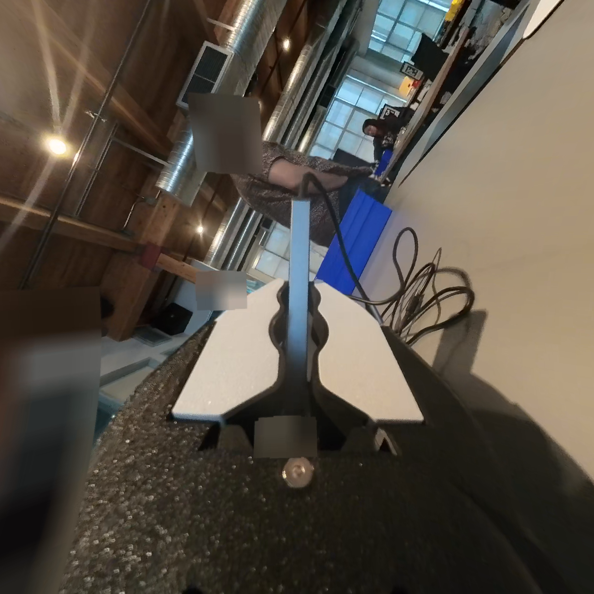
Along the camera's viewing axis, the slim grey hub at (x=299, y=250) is 0.12 m out.
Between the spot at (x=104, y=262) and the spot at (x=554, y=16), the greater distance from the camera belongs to the spot at (x=104, y=262).
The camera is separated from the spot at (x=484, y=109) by 0.32 m.
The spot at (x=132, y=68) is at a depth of 2.49 m.
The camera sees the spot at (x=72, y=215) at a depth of 2.60 m.
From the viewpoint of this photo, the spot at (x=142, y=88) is 2.68 m away.
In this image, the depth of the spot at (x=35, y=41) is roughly 1.74 m.
